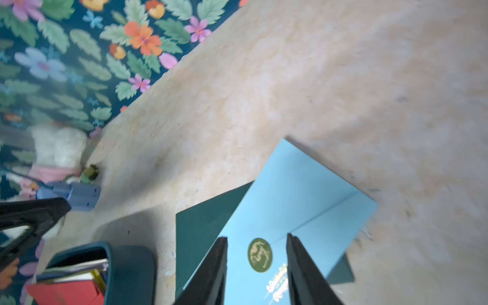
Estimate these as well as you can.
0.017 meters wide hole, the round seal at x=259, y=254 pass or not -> No.
